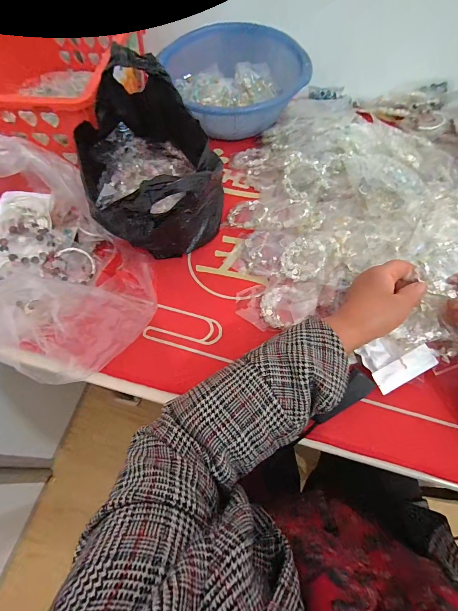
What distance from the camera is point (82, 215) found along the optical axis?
41.4cm

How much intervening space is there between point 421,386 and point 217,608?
29.8cm

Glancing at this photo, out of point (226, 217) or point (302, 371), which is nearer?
point (302, 371)

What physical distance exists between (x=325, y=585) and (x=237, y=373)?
15.9 centimetres

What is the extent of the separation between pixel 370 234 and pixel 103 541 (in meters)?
0.411

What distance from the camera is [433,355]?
1.101 feet

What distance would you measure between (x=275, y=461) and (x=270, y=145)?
0.589m

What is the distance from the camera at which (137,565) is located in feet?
0.555

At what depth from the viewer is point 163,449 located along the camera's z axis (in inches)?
9.71

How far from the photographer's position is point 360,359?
341 millimetres

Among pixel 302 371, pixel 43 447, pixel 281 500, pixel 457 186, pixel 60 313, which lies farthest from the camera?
pixel 43 447

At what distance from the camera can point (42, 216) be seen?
40.2cm

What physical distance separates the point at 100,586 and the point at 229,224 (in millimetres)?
411

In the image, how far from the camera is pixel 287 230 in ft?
1.408

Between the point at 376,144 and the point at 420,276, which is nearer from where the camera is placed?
the point at 420,276

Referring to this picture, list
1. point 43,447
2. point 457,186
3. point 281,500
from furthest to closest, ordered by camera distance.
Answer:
point 43,447
point 281,500
point 457,186

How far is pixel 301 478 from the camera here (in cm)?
54.3

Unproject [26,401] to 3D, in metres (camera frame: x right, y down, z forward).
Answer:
(-0.599, 0.284, 0.856)

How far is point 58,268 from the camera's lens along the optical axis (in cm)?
38.0

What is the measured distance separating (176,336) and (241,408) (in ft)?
0.459

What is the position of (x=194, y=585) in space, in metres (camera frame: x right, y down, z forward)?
(-0.019, 0.153, 0.158)

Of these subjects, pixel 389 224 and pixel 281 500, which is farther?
pixel 281 500

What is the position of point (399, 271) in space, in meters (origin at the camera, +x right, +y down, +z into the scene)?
(0.185, -0.037, 0.315)
